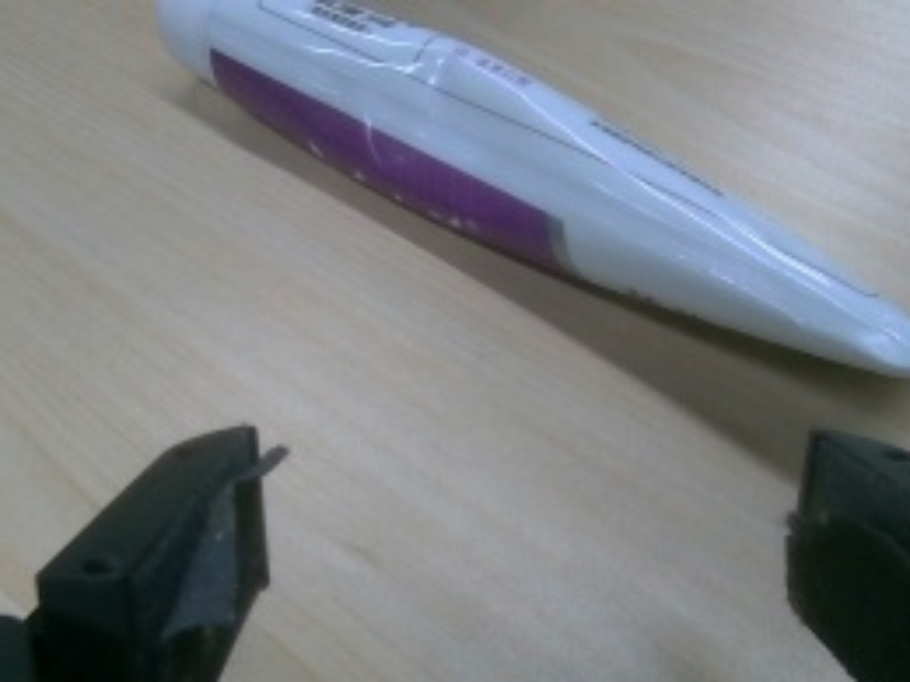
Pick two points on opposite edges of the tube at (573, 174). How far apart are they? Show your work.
Real span ≈ 3.2 cm
Endpoints: (529, 264), (601, 120)
Span in pixels = √((601 - 529)² + (264 - 120)²) = 161 px
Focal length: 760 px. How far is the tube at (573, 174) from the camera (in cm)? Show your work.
Distance from the camera = focal length · real span / span in pixels = 760 · 3.2 / 161 = 15.1 cm
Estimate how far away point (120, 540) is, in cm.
6.7
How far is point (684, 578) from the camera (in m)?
0.136
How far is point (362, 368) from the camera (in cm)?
16.0
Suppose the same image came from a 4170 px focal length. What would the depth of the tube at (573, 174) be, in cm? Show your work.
Distance from the camera = focal length · real span / span in pixels = 4170 · 3.2 / 161 = 82.9 cm
